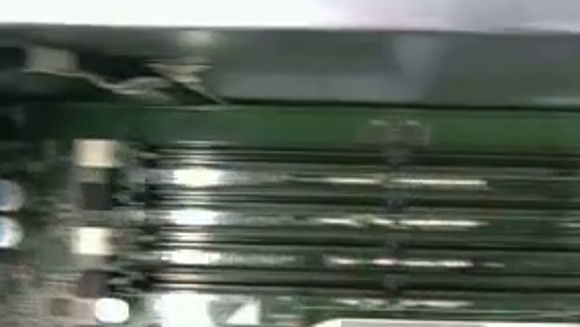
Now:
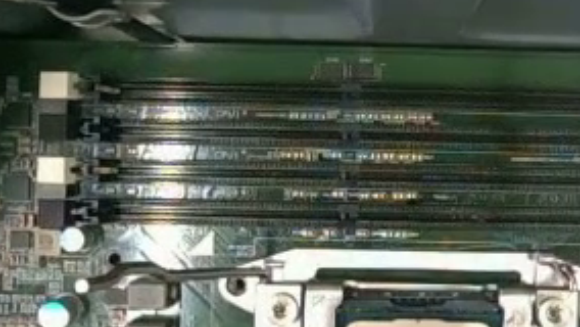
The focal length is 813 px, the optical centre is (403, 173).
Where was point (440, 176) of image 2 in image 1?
[489, 244]
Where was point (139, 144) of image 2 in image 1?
[180, 210]
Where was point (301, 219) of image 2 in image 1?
[346, 288]
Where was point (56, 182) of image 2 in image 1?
[93, 252]
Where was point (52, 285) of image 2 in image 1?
out of view
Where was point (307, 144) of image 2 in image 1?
[352, 210]
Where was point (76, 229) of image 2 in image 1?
[112, 299]
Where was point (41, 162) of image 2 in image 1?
[79, 231]
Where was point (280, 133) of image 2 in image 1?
[325, 199]
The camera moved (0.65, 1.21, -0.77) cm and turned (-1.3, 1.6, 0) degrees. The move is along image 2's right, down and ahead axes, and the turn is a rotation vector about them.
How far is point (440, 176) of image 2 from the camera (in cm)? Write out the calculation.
In image 1: (489, 244)
Lens distortion: small
Corrected for the turn = (489, 244) rotated by (1.3, -1.6, 0) degrees = (466, 225)
Shift in y = 225 - 176 = 49 px
Pixels from centre = 225 - 173 = 52 px
Depth = (focal length · move down - pixels from centre · move ahead) / shift = (813 · 1.21 - 52 · (-0.77)) / 49 = (983.73 - (-40.04)) / 49 = 1023.77 / 49 = 20.9 cm
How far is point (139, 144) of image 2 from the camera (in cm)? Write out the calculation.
In image 1: (180, 210)
Lens distortion: small
Corrected for the turn = (180, 210) rotated by (1.3, -1.6, 0) degrees = (156, 192)
Shift in y = 192 - 144 = 48 px
Pixels from centre = 192 - 173 = 19 px
Depth = (focal length · move down - pixels from centre · move ahead) / shift = (813 · 1.21 - 19 · (-0.77)) / 48 = (983.73 - (-14.63)) / 48 = 998.36 / 48 = 20.8 cm
